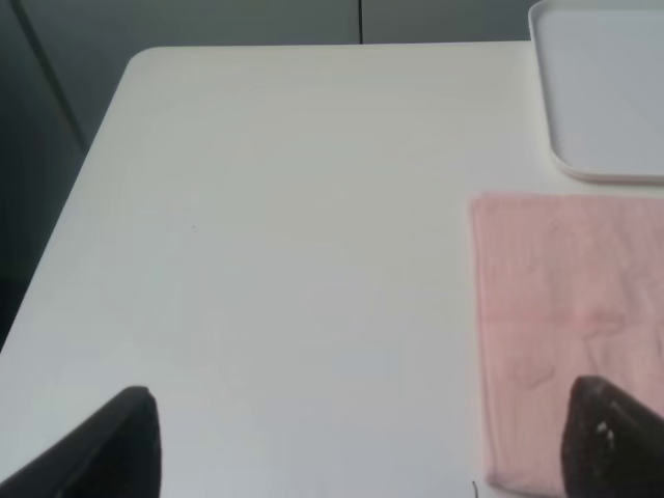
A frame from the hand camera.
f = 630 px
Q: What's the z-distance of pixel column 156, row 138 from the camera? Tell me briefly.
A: Estimated at 0.590 m.
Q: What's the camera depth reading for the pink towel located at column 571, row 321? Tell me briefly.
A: Depth: 0.446 m.
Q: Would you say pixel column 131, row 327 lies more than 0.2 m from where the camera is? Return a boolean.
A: True
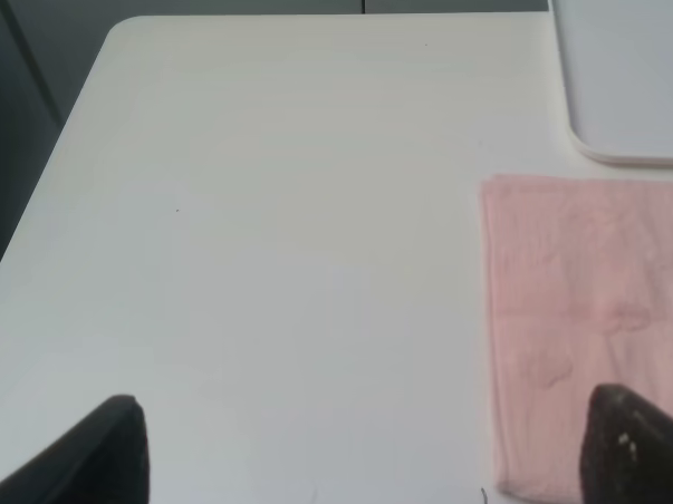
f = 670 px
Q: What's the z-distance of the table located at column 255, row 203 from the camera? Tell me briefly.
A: Estimated at 0.510 m.
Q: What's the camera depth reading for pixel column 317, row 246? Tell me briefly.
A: Depth: 0.482 m.
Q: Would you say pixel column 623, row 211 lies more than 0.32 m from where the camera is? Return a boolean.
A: True
